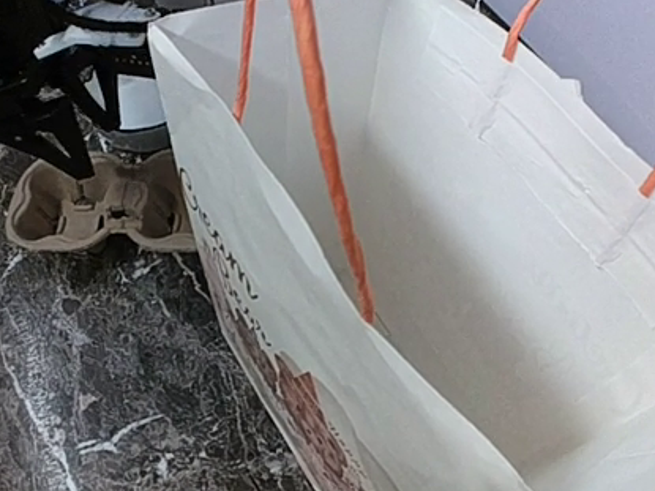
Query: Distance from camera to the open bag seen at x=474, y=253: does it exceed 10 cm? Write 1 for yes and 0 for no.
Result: 1
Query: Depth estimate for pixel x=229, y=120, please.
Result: 15.6 cm.
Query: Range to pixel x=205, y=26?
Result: 19.4 cm.
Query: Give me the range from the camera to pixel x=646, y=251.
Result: 17.4 cm.
